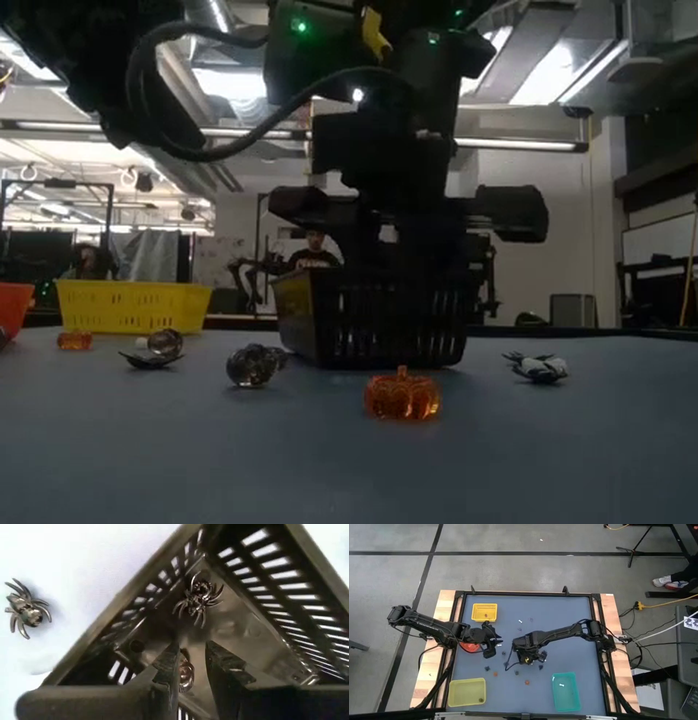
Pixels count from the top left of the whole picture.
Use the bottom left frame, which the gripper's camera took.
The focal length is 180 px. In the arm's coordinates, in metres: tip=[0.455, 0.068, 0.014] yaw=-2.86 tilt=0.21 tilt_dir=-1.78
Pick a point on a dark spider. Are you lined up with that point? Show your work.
Dark spider: at (197, 597)
Spot straight below the gripper: (188, 648)
Offset right in the image ≈ 0.004 m
Offset up in the image ≈ 0.033 m
Image right, in the arm's axes = (cos(yaw), sin(yaw)) = (cos(-2.86), sin(-2.86)) = (-0.961, -0.278)
Image up, in the arm's axes = (-sin(yaw), cos(yaw)) = (0.278, -0.961)
Move = offset right × image right + offset up × image up = 0.004 × (-0.961, -0.278) + 0.033 × (0.278, -0.961) = (0.005, -0.033) m
New position = tip + move = (0.455, 0.068) + (0.005, -0.033) = (0.460, 0.035) m
Length of the move = √(0.005² + (-0.033)²) = 0.033 m
Lined up (within 0.02 m)? 0.033 ≥ 0.02, so no
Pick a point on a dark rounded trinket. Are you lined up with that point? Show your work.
Dark rounded trinket: at (186, 679)
Spot straight below the gripper: (188, 648)
Offset right in the image ≈ 0.000 m
Offset up in the image ≈ -0.022 m
Image right, in the arm's axes = (cos(yaw), sin(yaw)) = (cos(-2.86), sin(-2.86)) = (-0.961, -0.278)
Image up, in the arm's axes = (-sin(yaw), cos(yaw)) = (0.278, -0.961)
Move = offset right × image right + offset up × image up = 0.000 × (-0.961, -0.278) + (-0.022) × (0.278, -0.961) = (-0.006, 0.021) m
New position = tip + move = (0.455, 0.068) + (-0.006, 0.021) = (0.449, 0.089) m
Length of the move = √((-0.006)² + 0.021²) = 0.022 m
Lined up (within 0.02 m)? 0.022 ≥ 0.02, so no
